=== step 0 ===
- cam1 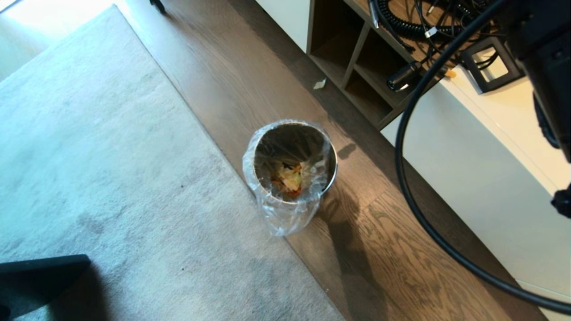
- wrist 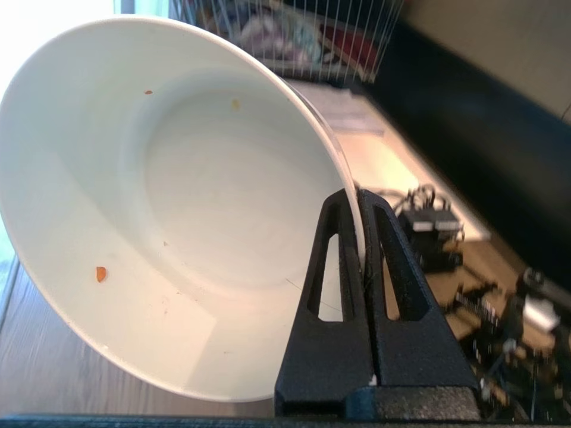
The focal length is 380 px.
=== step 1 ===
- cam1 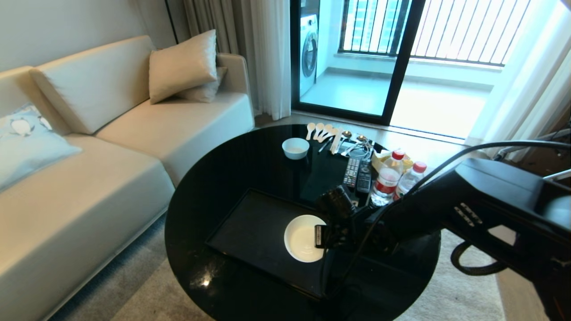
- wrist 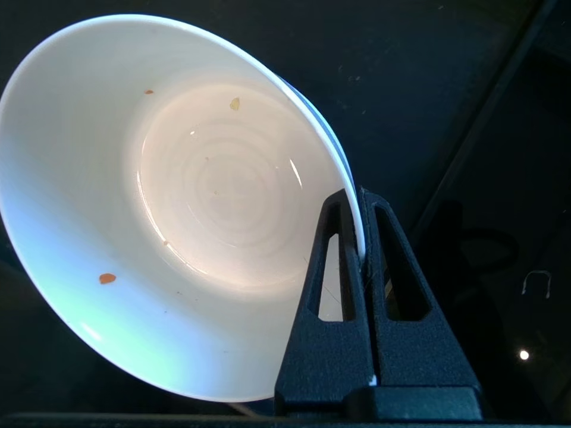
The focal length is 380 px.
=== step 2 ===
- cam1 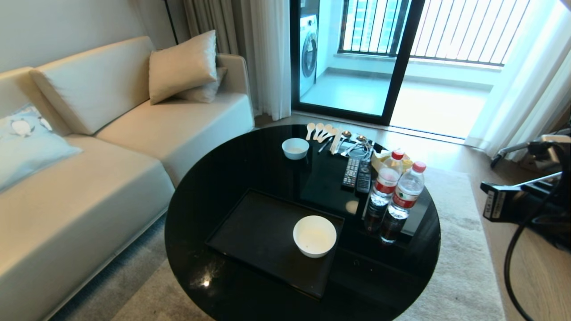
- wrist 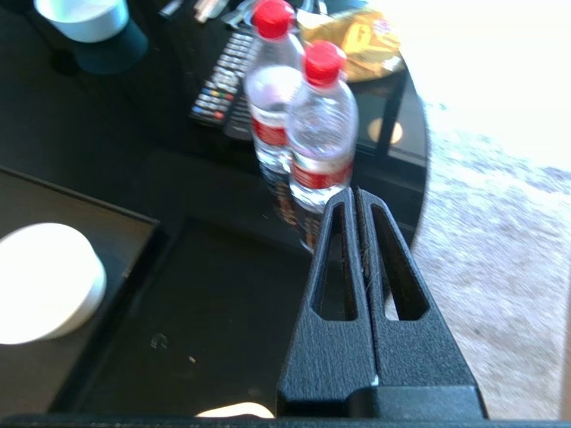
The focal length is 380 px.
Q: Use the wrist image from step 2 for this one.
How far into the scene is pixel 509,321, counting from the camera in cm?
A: Close to 80.5 cm.
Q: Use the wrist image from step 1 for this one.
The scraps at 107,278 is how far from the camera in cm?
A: Roughly 17.1 cm.
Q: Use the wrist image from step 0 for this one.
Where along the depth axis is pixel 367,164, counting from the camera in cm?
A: Its depth is about 86.6 cm.
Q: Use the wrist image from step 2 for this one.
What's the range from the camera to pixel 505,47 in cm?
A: That's 118.2 cm.
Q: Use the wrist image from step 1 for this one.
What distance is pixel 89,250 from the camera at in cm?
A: Approximately 16.9 cm.
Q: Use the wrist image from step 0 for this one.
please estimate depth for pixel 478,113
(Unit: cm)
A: Depth: 77.1 cm.
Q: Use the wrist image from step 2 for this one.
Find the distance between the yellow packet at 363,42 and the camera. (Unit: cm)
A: It's about 52.9 cm away.
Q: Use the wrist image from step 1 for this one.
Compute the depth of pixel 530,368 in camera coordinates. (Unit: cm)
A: It's about 18.0 cm away.
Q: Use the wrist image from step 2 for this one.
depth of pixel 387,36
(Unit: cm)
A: About 52.1 cm from the camera.
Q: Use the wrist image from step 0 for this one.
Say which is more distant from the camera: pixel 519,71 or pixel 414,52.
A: Pixel 414,52 lies farther out.
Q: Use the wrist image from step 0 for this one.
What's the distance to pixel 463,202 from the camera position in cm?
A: Around 83.6 cm.
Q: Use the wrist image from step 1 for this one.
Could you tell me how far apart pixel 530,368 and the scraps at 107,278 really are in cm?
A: Around 20.6 cm, point to point.
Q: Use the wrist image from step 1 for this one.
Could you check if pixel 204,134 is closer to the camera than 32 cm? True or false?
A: true
